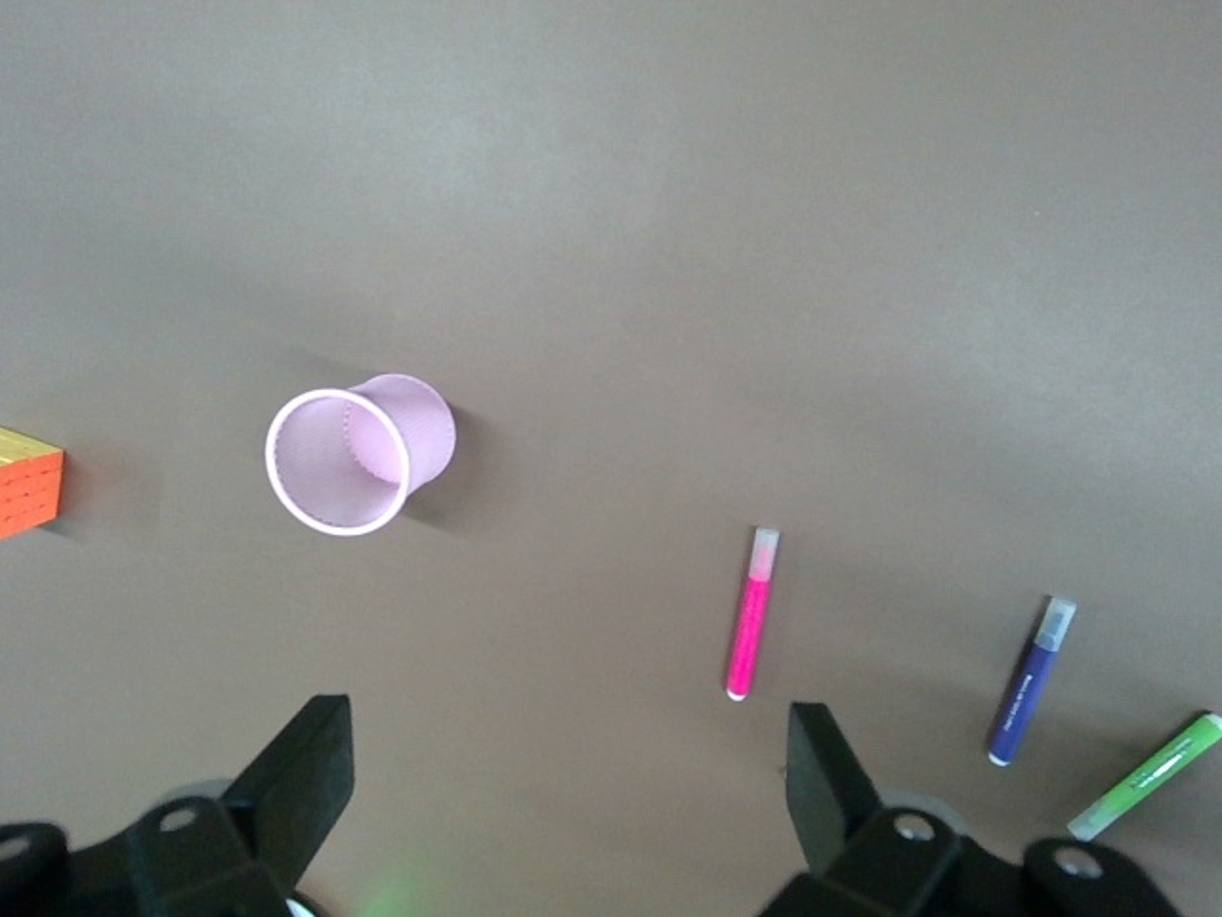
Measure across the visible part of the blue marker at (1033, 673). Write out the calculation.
Actual size ≈ 12.9 cm
Opposite edges: (996, 762), (1064, 600)
Size in the image = sqrt((1064 - 996)^2 + (762 - 600)^2) = 176 px
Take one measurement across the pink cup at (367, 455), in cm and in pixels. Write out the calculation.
Actual size ≈ 12.5 cm
Opposite edges: (269, 478), (455, 435)
Size in the image = sqrt((455 - 269)^2 + (478 - 435)^2) = 191 px
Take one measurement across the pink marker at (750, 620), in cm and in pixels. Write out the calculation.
Actual size ≈ 13.1 cm
Opposite edges: (735, 700), (768, 529)
Size in the image = sqrt((768 - 735)^2 + (700 - 529)^2) = 174 px
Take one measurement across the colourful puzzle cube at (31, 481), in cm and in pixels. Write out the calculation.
Actual size ≈ 6.7 cm
Opposite edges: (31, 438), (31, 526)
Size in the image = 526 - 438 = 88 px
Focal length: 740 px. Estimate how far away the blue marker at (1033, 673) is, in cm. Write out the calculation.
Depth = focal length * actual size / size in the image = 740 * 12.9 / 176 = 54.2 cm
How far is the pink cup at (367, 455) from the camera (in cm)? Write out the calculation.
Depth = focal length * actual size / size in the image = 740 * 12.5 / 191 = 48.4 cm
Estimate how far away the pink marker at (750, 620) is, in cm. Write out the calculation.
Depth = focal length * actual size / size in the image = 740 * 13.1 / 174 = 55.7 cm
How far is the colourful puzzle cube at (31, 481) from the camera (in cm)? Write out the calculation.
Depth = focal length * actual size / size in the image = 740 * 6.7 / 88 = 56.3 cm
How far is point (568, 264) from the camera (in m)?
0.489
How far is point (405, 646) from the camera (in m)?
0.576
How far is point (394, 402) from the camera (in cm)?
46.4
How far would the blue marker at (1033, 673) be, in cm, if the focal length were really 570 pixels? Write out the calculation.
Depth = focal length * actual size / size in the image = 570 * 12.9 / 176 = 41.8 cm
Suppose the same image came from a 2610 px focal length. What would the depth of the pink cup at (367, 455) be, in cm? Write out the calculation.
Depth = focal length * actual size / size in the image = 2610 * 12.5 / 191 = 170.8 cm
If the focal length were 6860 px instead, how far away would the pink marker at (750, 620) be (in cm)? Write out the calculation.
Depth = focal length * actual size / size in the image = 6860 * 13.1 / 174 = 516.5 cm
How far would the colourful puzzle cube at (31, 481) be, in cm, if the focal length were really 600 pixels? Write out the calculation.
Depth = focal length * actual size / size in the image = 600 * 6.7 / 88 = 45.7 cm
